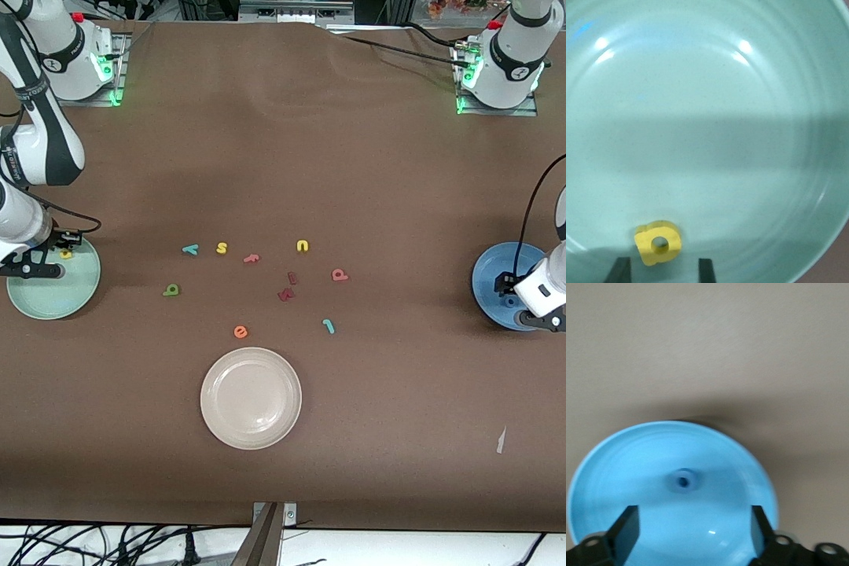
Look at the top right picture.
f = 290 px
**Question:** Give the straight-line distance between the yellow looped letter located at (658, 244) and the tool tip.
**Answer:** 1.9 centimeters.

